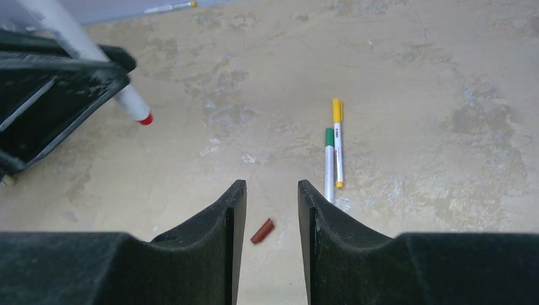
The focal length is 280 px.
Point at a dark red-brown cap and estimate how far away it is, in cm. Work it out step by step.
Pixel: (262, 230)
Edge pixels: (253, 243), (273, 221)
Size in pixels = √((273 - 253)² + (243 - 221)²) = 30 px
Physical size ≈ 4.3 cm
Depth = focal length × physical size / size in pixels = 280 × 4.3 / 30 = 40.1 cm
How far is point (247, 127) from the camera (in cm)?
46.5
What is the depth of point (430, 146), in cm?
39.3
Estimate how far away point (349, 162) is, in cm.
41.1
